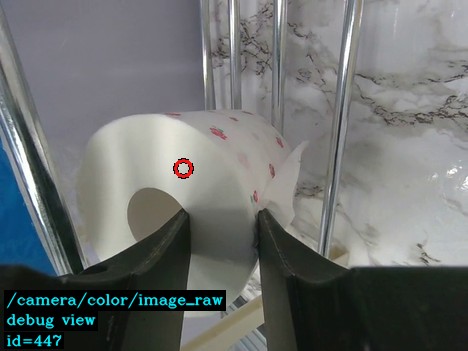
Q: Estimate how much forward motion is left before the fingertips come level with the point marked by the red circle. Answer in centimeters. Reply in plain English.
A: Looks like 0.6 centimetres.
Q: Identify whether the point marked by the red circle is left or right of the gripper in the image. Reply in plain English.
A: Left, as far as I can tell.
